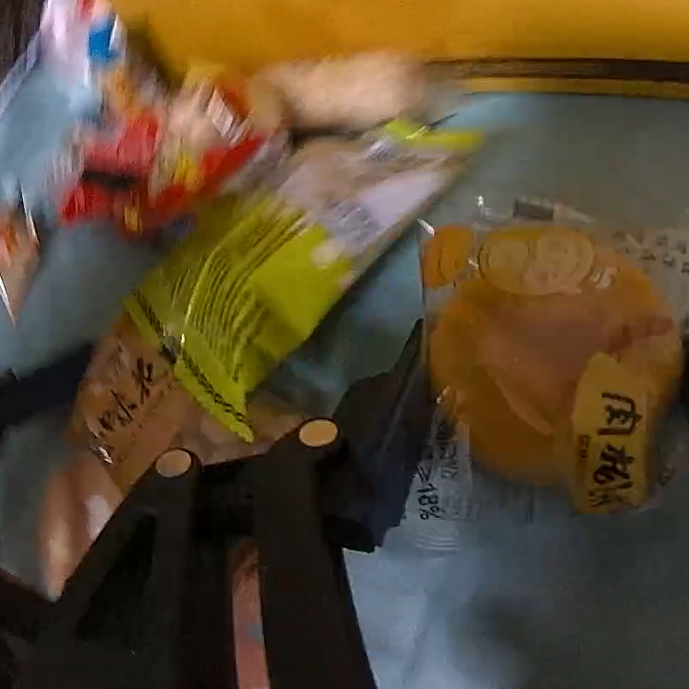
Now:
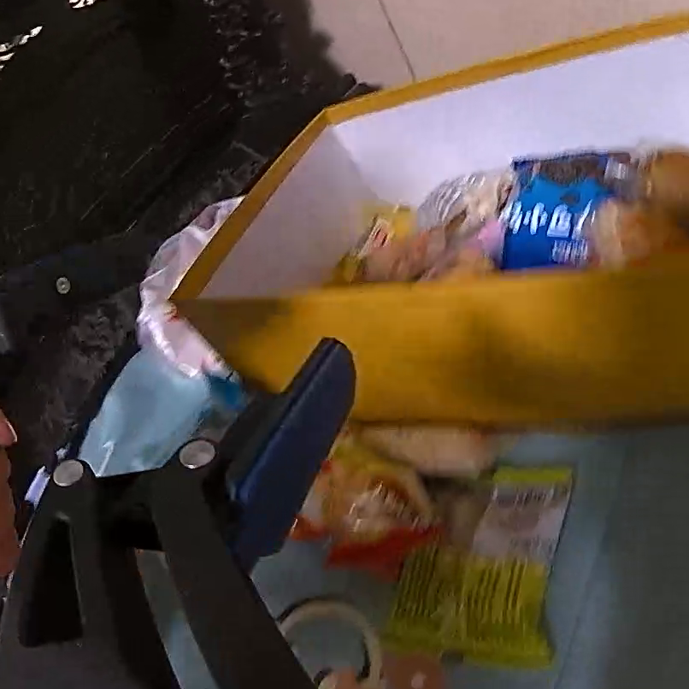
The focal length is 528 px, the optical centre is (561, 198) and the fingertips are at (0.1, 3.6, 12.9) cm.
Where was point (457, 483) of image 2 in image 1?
[346, 131]
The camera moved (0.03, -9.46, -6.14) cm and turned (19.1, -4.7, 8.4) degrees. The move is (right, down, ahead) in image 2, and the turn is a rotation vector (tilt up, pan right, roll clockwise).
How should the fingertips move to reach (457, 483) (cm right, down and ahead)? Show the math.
In image 1: (346, 131)
Lens distortion: too large to triangulate
Depth by eye ≈ 23.4 cm
Right of the camera ≈ -5.2 cm
Down from the camera ≈ 14.4 cm
From the fingertips = (right, down, depth) − fingertips = (-5.2, 14.4, 23.4) − (0.1, 3.6, 12.9) = (-5.3, 10.8, 10.5) cm
Would the fingertips close on that exact spot? no
